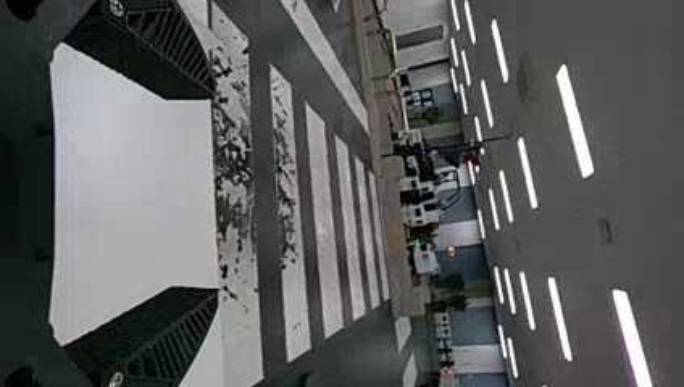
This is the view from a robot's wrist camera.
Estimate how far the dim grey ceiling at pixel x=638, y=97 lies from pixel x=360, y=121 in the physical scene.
~4.05 meters

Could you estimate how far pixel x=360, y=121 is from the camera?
~6.13 meters

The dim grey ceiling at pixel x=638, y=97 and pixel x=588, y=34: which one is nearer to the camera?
the dim grey ceiling at pixel x=638, y=97

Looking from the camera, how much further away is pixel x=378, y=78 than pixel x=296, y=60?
~3.82 meters

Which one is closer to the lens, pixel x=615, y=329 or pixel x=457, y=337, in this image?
pixel x=615, y=329

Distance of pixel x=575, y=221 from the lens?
~4.24 meters

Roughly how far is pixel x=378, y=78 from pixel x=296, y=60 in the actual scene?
~4.13 meters

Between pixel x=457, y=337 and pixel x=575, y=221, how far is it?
~10.65 meters

